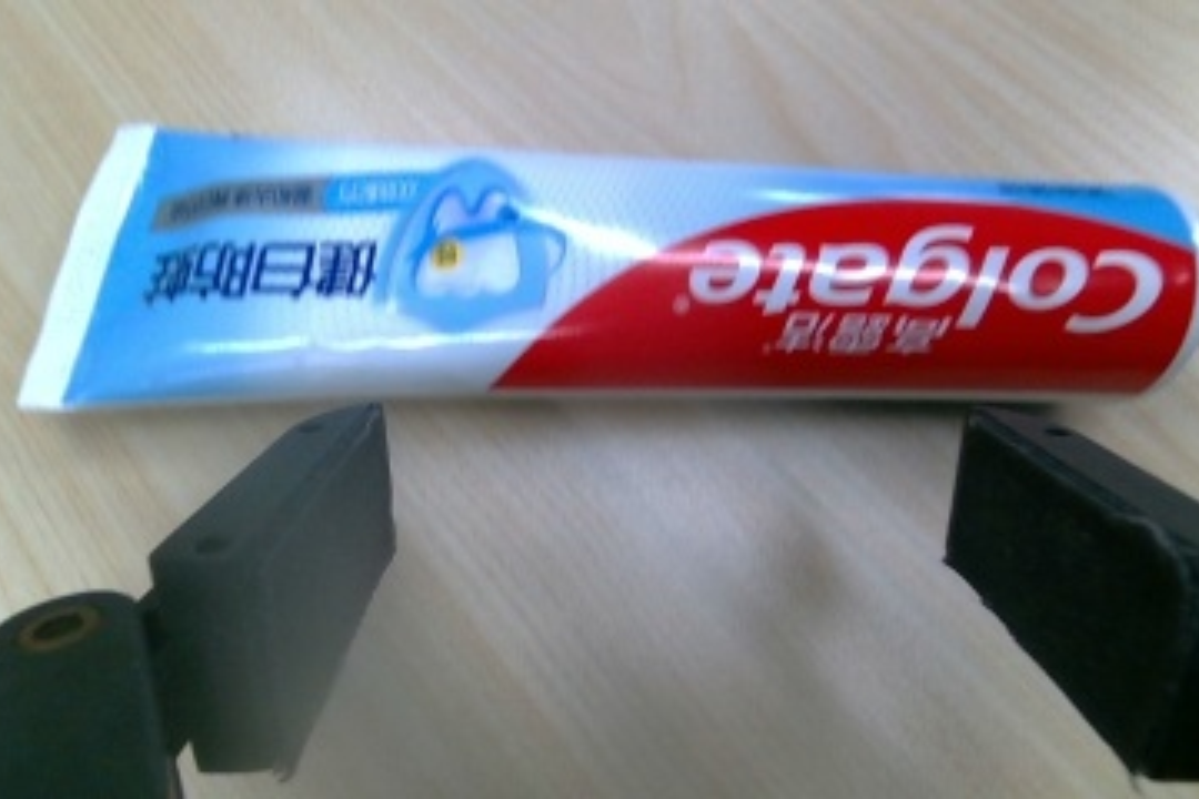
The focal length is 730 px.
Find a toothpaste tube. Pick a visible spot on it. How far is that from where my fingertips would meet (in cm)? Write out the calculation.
Where the fingertips would meet: pixel (662, 441), depth ≈ 11.2 cm
Toothpaste tube: pixel (291, 271), depth ≈ 12.1 cm
Ahead = object depth − fingertip depth = 12.1 − 11.2 = 0.9 cm
Right of the fingertips ≈ -6.1 cm
Down from the fingertips ≈ -2.8 cm
Straight-line distance = √(ahead² + right² + down²) = √(0.9² + (-6.1)² + (-2.8)²) = 6.8 cm
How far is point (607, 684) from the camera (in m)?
0.125
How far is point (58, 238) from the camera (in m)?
0.140
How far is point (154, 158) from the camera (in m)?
0.136
